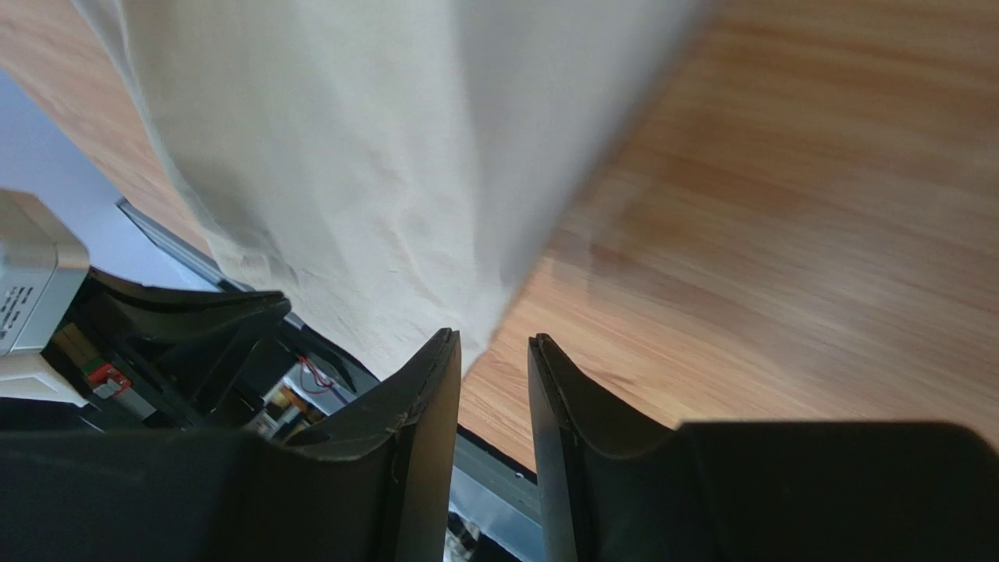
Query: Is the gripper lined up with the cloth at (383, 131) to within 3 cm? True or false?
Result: false
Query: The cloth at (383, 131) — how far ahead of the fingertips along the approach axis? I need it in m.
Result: About 0.049 m along the axis.
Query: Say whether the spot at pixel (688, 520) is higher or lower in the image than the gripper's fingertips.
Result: The spot at pixel (688, 520) is lower in the image.
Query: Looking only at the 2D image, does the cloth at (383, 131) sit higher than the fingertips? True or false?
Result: True.
